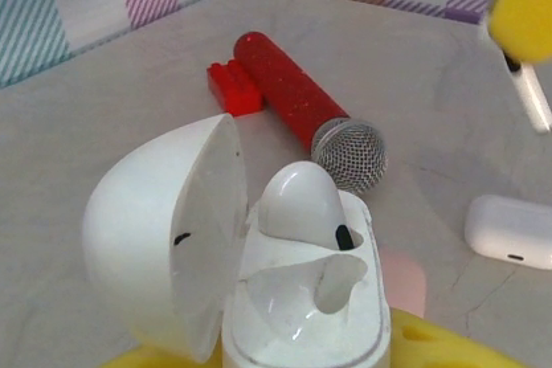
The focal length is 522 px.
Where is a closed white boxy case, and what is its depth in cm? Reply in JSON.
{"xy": [519, 232], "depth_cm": 29.6}
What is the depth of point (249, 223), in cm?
8.2
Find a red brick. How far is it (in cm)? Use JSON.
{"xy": [232, 87], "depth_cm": 44.4}
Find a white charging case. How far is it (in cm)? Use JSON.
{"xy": [307, 336], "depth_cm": 5.7}
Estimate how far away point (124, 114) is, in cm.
45.0
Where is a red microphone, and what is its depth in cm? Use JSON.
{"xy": [294, 99], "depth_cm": 39.9}
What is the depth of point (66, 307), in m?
0.28
